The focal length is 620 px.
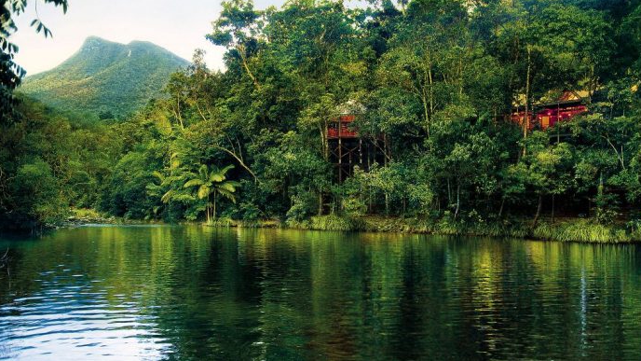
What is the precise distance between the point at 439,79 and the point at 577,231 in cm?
1508

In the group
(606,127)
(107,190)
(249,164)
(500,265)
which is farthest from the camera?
(107,190)

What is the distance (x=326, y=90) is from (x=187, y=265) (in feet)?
85.4

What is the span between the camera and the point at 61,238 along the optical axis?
36.9m

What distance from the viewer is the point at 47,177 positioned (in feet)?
129

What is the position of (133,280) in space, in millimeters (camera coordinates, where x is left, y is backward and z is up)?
(5996, -20045, -3200)

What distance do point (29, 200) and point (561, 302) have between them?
3361 cm

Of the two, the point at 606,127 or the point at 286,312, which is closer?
the point at 286,312

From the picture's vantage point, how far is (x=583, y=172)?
33.0 metres

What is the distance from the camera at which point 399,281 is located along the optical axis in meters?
19.5

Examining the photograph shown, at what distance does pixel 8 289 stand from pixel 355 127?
93.8 ft

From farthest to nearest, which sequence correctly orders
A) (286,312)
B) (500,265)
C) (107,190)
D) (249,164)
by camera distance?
(107,190) > (249,164) > (500,265) > (286,312)

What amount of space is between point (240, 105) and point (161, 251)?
944 inches

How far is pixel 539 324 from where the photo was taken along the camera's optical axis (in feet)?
43.5

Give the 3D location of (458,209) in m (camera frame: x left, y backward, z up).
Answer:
(-8.33, -37.63, -1.74)

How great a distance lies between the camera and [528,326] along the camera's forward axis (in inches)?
511

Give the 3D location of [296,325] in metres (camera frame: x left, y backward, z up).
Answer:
(0.51, -13.32, -3.08)

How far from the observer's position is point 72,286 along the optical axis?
61.3 ft

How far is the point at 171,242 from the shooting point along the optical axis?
112 ft

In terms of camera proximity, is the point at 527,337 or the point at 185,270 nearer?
the point at 527,337

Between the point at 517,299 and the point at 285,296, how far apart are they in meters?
6.08

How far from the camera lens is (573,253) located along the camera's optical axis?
27167 millimetres
